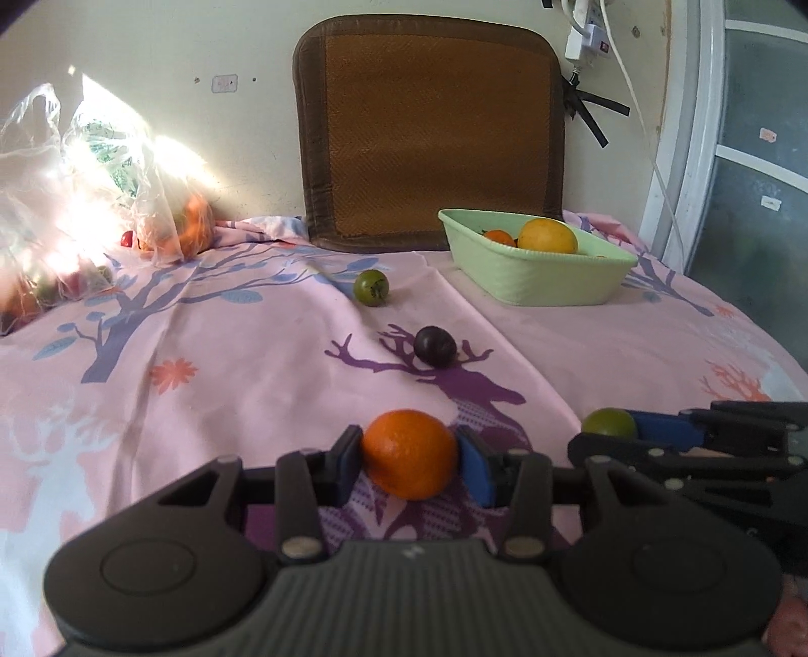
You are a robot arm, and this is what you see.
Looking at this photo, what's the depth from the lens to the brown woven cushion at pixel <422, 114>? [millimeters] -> 425 millimeters
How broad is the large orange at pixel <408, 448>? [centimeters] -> 3.5 centimeters
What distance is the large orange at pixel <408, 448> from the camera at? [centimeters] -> 12.9 centimeters
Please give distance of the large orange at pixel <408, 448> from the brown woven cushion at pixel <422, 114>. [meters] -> 0.451 meters
